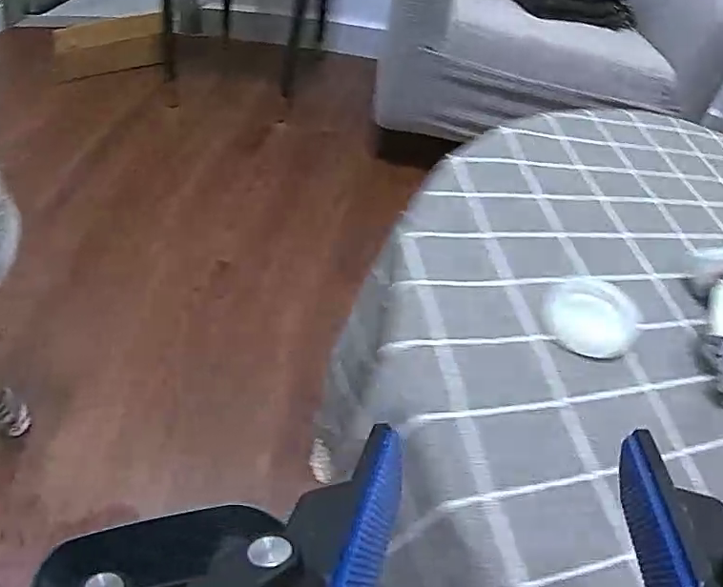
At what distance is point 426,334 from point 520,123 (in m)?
0.199

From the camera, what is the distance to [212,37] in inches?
67.15

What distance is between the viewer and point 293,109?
4.611ft

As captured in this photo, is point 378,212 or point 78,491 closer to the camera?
point 78,491

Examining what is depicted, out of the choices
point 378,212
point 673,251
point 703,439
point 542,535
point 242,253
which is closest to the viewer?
point 542,535

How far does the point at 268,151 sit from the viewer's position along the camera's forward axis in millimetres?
1258

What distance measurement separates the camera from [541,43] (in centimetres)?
98.7

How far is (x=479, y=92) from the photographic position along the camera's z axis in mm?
1061

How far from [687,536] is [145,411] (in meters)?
0.802

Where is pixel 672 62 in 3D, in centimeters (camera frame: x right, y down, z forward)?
(61.4, -48.5, 100.9)

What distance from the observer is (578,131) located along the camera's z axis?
36.5cm

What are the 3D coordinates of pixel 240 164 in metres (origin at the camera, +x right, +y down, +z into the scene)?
(-0.264, -0.269, 1.213)

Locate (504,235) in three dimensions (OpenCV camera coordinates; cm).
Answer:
(6.8, -2.8, 27.3)

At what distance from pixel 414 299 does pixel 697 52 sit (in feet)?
3.415

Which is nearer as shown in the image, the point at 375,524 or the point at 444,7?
the point at 375,524

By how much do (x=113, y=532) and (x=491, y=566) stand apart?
0.329 meters

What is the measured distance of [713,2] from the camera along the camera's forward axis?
2.915 ft

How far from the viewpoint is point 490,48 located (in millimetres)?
1002

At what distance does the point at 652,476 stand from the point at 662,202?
0.277 m

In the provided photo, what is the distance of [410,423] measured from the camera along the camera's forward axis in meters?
0.197

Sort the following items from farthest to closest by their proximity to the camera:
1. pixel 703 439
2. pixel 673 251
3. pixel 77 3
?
pixel 77 3 → pixel 673 251 → pixel 703 439

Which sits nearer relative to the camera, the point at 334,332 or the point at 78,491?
the point at 78,491

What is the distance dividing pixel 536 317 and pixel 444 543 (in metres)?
0.105
